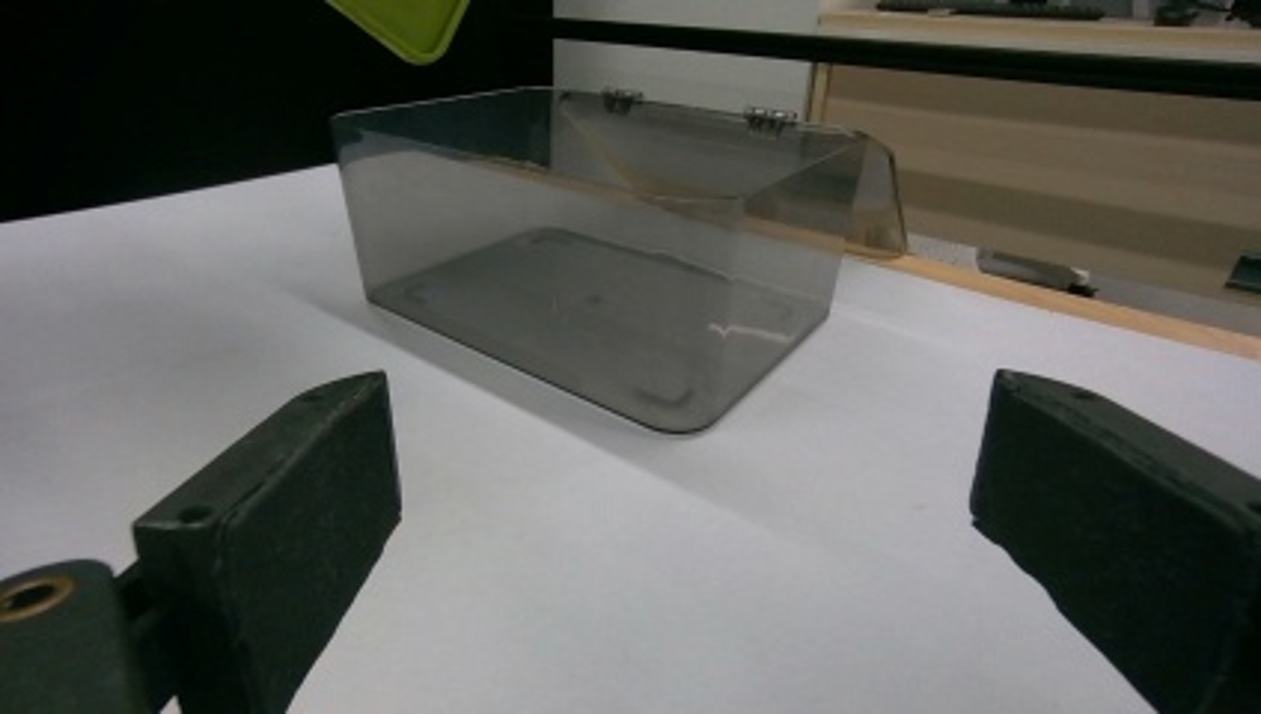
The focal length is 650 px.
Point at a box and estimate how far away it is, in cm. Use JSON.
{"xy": [605, 230], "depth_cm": 23.9}
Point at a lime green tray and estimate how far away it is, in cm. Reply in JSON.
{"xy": [405, 37], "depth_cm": 31.7}
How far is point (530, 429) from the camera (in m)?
0.268
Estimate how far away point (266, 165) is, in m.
1.248
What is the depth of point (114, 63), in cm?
99.6
